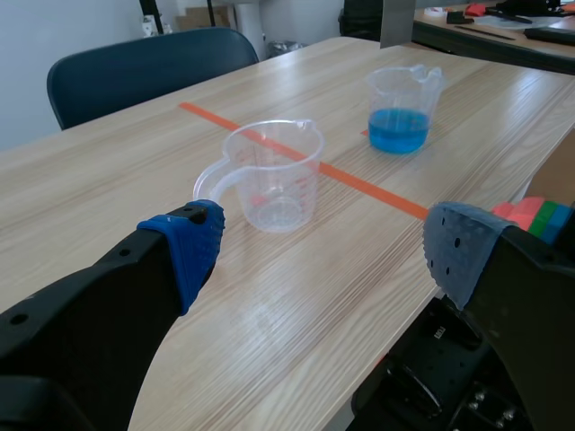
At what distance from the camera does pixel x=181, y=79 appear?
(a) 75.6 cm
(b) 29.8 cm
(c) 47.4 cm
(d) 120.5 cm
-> (a) 75.6 cm
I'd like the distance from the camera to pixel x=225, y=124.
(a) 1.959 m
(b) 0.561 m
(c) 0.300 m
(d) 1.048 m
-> (b) 0.561 m
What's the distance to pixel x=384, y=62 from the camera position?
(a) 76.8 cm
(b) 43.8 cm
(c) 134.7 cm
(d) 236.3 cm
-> (a) 76.8 cm
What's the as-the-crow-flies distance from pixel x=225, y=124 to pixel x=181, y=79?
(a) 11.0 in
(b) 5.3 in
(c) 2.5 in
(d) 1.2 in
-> (a) 11.0 in
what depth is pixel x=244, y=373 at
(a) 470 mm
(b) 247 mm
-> (b) 247 mm
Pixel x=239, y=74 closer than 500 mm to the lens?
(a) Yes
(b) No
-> (b) No
